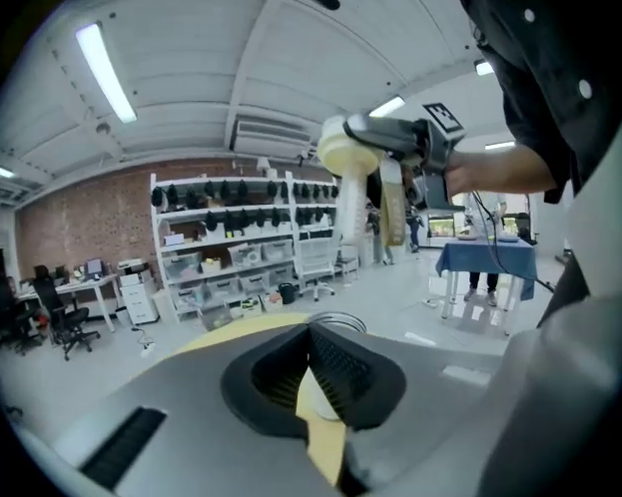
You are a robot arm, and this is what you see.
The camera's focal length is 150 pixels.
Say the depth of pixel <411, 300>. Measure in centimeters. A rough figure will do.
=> 177
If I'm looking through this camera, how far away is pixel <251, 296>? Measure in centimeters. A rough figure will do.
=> 206
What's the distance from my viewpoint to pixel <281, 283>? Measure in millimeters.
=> 2264
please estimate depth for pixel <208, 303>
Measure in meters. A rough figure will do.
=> 1.78
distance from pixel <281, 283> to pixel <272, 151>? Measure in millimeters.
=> 2400
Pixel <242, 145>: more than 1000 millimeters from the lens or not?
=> Yes.
